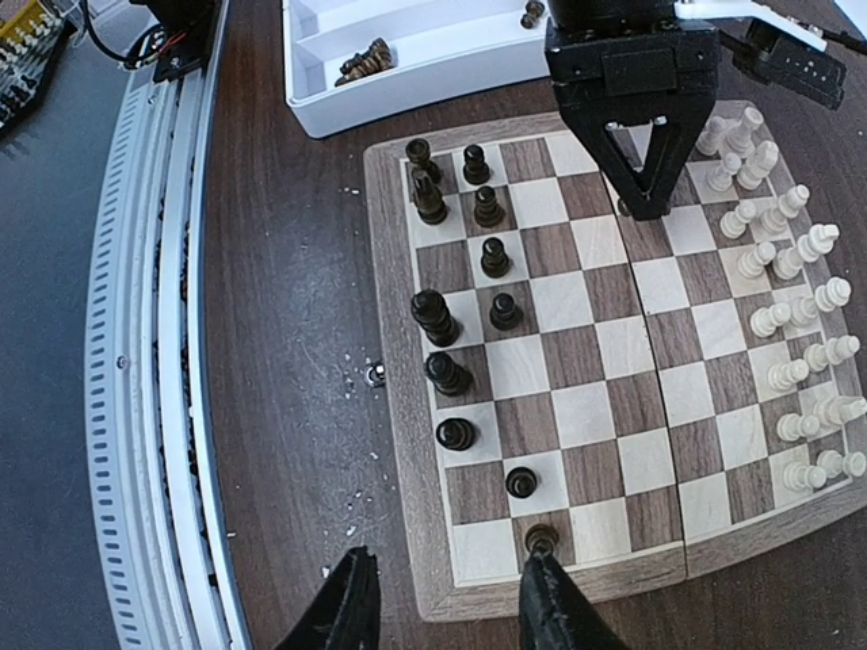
How much reach is still needed along the approach axis to get level with the white tray at pixel column 480, row 27?
The white tray at pixel column 480, row 27 is 0.339 meters ahead.
In gripper-forward terms, how far away is the checkered wooden board at pixel column 627, row 392 from the tips?
Approximately 0.127 meters.
How far left/right, up/down and in/out from the fingertips is the small dark brown wooden pawn at pixel column 495, row 260?
To get to the small dark brown wooden pawn at pixel column 495, row 260: 0.026 meters right, 0.022 meters up and 0.163 meters forward.
Estimate the left/right move needed to align the gripper with the checkered wooden board at pixel column 627, row 392.
0.095 meters right to line up with the checkered wooden board at pixel column 627, row 392.
For alignment with the white tray at pixel column 480, row 27, is a left correction of the hand required? Return a boolean.
false
